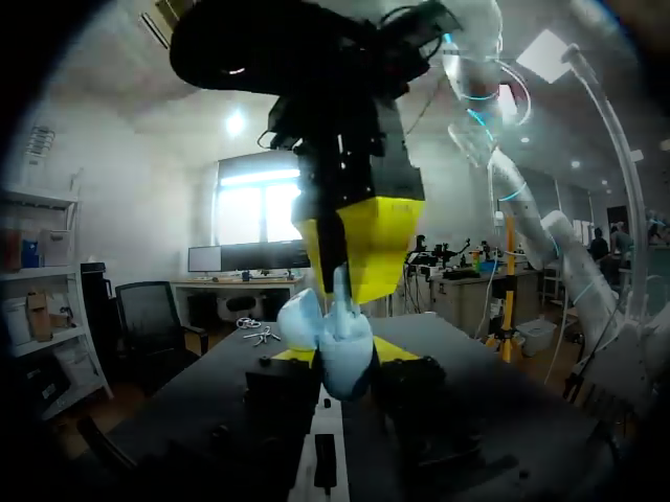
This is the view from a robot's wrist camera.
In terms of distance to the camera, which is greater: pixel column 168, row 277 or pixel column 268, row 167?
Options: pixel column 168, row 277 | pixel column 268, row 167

pixel column 268, row 167

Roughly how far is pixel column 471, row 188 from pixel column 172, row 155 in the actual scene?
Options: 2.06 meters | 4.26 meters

4.26 meters

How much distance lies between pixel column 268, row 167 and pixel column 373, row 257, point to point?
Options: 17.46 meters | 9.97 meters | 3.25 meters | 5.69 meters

3.25 meters

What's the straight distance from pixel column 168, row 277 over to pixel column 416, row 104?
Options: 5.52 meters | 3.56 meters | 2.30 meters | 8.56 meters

3.56 meters

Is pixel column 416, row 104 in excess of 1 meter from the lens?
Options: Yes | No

Yes

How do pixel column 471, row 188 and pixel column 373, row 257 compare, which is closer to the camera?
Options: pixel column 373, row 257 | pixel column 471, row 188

pixel column 373, row 257

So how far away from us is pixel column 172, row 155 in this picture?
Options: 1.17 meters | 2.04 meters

2.04 meters

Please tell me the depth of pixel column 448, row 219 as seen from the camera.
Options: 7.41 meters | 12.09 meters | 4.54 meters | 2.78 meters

2.78 meters

